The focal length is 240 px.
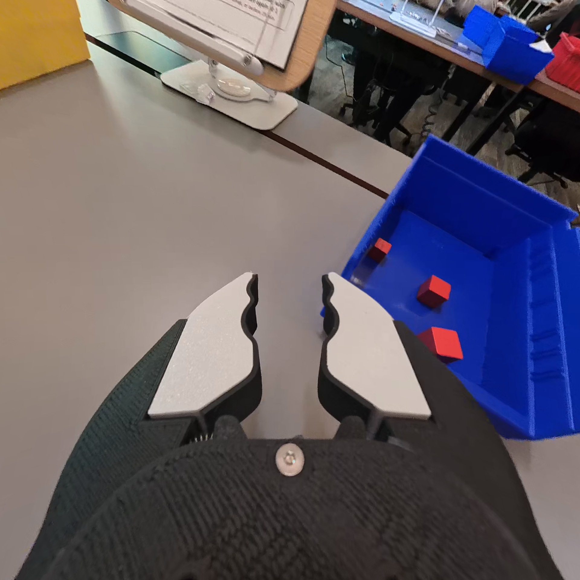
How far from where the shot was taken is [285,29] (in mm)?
306

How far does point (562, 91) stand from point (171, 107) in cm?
155.5

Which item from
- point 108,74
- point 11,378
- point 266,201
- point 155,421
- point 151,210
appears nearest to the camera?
point 155,421

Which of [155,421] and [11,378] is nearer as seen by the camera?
[155,421]

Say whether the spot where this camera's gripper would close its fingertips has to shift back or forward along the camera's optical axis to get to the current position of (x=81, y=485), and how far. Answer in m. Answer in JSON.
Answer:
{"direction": "back", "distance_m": 0.096}

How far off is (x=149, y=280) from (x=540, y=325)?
40.9 centimetres

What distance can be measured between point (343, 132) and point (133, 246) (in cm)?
45.6

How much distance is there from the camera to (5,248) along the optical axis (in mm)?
233

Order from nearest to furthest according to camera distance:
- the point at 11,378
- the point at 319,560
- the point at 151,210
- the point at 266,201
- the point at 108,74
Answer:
the point at 319,560 → the point at 11,378 → the point at 151,210 → the point at 266,201 → the point at 108,74

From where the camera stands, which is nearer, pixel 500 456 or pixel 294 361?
pixel 500 456

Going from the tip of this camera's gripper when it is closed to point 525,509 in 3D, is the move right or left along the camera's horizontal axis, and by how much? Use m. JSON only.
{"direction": "right", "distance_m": 0.045}

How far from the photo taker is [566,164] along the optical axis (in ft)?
4.712

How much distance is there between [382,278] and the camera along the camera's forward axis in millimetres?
320

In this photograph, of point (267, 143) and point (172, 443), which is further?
point (267, 143)

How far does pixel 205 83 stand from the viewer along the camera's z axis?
0.462m

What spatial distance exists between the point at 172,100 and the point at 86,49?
0.525ft

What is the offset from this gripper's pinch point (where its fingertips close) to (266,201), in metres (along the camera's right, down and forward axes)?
(-0.034, -0.119, 0.202)

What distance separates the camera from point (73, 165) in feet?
0.989

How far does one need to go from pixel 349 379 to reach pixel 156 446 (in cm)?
5.1

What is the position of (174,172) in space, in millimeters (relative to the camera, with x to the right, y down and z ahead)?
(-159, -161, 334)

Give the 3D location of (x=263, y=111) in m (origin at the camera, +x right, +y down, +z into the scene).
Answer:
(-0.050, -0.339, 0.461)

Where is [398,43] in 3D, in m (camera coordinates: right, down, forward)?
(0.520, -1.184, 1.168)

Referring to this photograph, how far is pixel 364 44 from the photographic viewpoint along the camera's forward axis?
1220 mm

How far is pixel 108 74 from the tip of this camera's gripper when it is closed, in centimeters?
54.3

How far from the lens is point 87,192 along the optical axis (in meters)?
0.286

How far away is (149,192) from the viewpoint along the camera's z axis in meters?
0.307

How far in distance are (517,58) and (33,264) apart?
5.395ft
